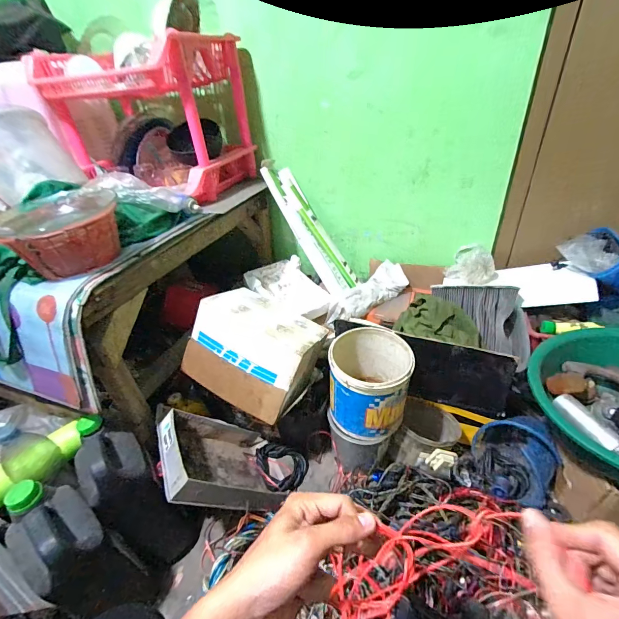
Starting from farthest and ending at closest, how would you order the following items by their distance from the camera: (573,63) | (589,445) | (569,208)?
(569,208), (573,63), (589,445)

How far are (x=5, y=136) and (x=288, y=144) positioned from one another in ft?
2.175

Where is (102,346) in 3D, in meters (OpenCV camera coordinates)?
(-0.395, 0.071, 0.634)

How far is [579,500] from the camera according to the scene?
0.686 meters

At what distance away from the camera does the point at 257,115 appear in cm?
98.6

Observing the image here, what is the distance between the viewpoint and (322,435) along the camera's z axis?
879 mm

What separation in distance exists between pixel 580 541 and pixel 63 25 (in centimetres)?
152.9

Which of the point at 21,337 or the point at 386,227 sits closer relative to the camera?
the point at 21,337

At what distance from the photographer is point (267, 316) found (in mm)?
777

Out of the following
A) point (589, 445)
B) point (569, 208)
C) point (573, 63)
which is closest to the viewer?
point (589, 445)

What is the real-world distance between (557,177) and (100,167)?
1.211 m

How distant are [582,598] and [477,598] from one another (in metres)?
0.470

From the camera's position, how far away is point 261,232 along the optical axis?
1115 mm

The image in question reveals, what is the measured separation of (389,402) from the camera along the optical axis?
0.690 meters

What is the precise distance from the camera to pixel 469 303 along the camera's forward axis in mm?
830

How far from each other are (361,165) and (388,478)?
82.6 centimetres

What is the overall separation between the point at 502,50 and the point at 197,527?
4.274 ft

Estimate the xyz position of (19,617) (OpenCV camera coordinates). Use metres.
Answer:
(-0.465, 0.493, 0.530)

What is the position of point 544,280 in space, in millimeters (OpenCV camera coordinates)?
(600, -73, 847)

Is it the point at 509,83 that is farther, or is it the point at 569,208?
the point at 569,208

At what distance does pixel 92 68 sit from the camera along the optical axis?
0.791 metres

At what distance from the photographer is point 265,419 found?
0.729 metres

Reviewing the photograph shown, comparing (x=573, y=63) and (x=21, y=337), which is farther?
(x=573, y=63)
